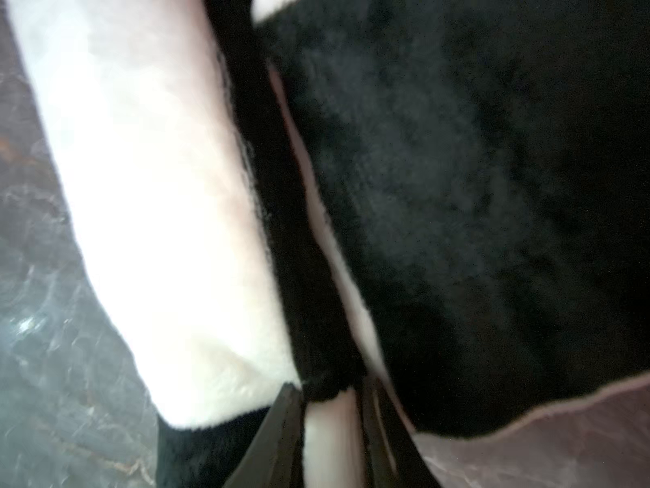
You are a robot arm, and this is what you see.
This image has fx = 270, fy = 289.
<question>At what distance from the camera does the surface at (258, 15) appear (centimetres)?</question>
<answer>Roughly 9.1 centimetres from the viewpoint.</answer>
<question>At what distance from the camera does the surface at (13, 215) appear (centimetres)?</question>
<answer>Roughly 14.6 centimetres from the viewpoint.</answer>
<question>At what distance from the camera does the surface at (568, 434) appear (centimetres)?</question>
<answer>Roughly 10.2 centimetres from the viewpoint.</answer>
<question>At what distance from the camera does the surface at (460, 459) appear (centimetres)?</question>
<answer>Roughly 11.0 centimetres from the viewpoint.</answer>
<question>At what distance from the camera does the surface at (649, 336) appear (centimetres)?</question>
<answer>Roughly 8.2 centimetres from the viewpoint.</answer>
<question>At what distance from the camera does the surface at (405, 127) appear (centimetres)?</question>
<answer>Roughly 9.0 centimetres from the viewpoint.</answer>
